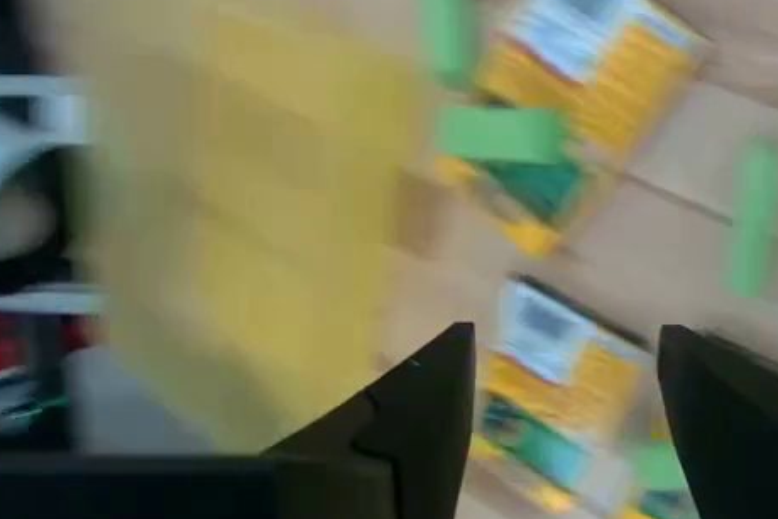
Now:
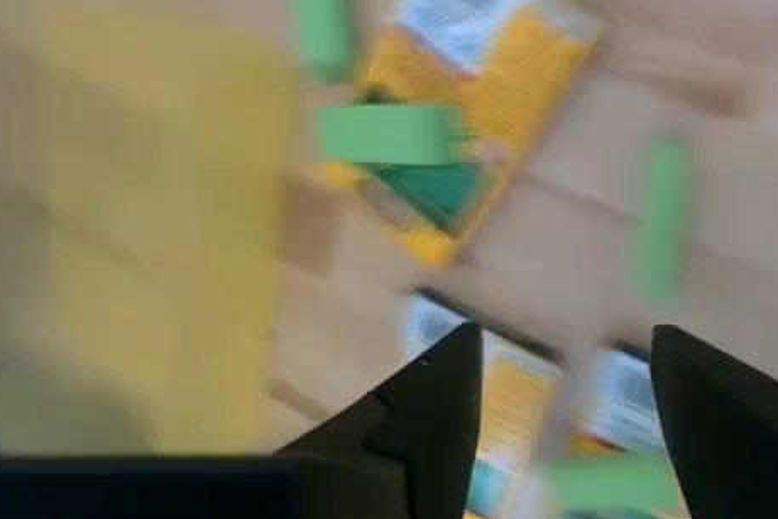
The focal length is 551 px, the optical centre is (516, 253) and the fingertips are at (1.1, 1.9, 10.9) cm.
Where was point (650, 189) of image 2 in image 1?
[743, 192]
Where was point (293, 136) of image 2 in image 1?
[413, 136]
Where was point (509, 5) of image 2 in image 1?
[616, 22]
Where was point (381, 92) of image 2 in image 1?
[496, 97]
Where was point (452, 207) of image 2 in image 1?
[556, 203]
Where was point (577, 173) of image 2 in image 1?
[674, 175]
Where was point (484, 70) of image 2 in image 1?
[590, 79]
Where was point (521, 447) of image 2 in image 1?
[605, 427]
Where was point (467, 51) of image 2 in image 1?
[576, 62]
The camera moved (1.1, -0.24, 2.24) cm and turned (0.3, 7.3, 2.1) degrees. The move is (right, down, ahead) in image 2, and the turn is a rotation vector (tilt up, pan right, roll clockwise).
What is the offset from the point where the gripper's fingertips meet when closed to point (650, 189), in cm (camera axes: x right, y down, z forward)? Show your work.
Same point in image 1: (743, 192)
Lens distortion: small, but the shift is too small to rely on once the turn is undone
Depth by eye ~ 19.7 cm
Right of the camera = (x - centre x) * depth / focal length = (650 - 516) * 19.7 / 551 = 4.8 cm
Down from the camera = (y - centre y) * depth / focal length = (189 - 253) * 19.7 / 551 = -2.3 cm
From the fingertips = (right, down, depth) - fingertips = (4.8, -2.3, 19.7) - (1.1, 1.9, 10.9) = (3.7, -4.2, 8.8) cm
Between the fingers? no
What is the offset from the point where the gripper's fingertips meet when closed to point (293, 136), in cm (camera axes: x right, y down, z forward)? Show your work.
Same point in image 1: (413, 136)
Lens distortion: small
Without the rotation = (413, 136) rotated by (-0.3, -7.3, -2.1) degrees = (334, 140)
Shift in x = 334 - 293 = 41 px
Pixels from centre = 334 - 516 = -182 px
Depth = (focal length * move right - pixels from centre * move ahead) / shift = (551 * 1.1 - (-182) * 2.24) / 41 = (606.1 - (-407.68)) / 41 = 1013.78 / 41 = 24.7 cm
Right of the camera = (x - centre x) * depth / focal length = (293 - 516) * 24.7 / 551 = -10.0 cm
Down from the camera = (y - centre y) * depth / focal length = (136 - 253) * 24.7 / 551 = -5.2 cm
From the fingertips = (right, down, depth) - fingertips = (-10.0, -5.2, 24.7) - (1.1, 1.9, 10.9) = (-11.1, -7.1, 13.8) cm
Between the fingers? no
